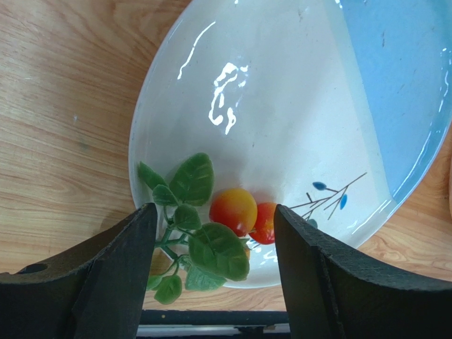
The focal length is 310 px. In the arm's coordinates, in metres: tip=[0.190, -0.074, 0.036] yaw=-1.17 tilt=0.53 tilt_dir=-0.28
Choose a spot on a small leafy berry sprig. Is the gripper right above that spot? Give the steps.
Small leafy berry sprig: pixel (222, 232)
Where the gripper would land: (207, 199)
Error right in the image ≈ 0.003 m
Error up in the image ≈ -0.012 m
Image right, in the arm's axes = (cos(yaw), sin(yaw)) = (cos(-1.17), sin(-1.17)) = (0.390, -0.921)
Image up, in the arm's axes = (-sin(yaw), cos(yaw)) = (0.921, 0.390)
Move = error right × image right + error up × image up = 0.003 × (0.390, -0.921) + (-0.012) × (0.921, 0.390) = (-0.010, -0.007) m
Target = tip + move = (0.190, -0.074) + (-0.010, -0.007) = (0.180, -0.081) m
Length of the move = √((-0.010)² + (-0.007)²) = 0.012 m
Lined up (within 0.02 m)? 0.012 < 0.02, so yes
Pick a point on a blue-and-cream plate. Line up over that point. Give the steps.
Blue-and-cream plate: pixel (278, 92)
Where the gripper would land: (207, 199)
Error right in the image ≈ 0.043 m
Error up in the image ≈ 0.049 m
Image right, in the arm's axes = (cos(yaw), sin(yaw)) = (cos(-1.17), sin(-1.17)) = (0.390, -0.921)
Image up, in the arm's axes = (-sin(yaw), cos(yaw)) = (0.921, 0.390)
Move = error right × image right + error up × image up = 0.043 × (0.390, -0.921) + 0.049 × (0.921, 0.390) = (0.062, -0.020) m
Target = tip + move = (0.190, -0.074) + (0.062, -0.020) = (0.252, -0.094) m
Length of the move = √(0.062² + (-0.020)²) = 0.065 m
Lined up before moving (within 0.02 m)? 0.065 ≥ 0.02, so no
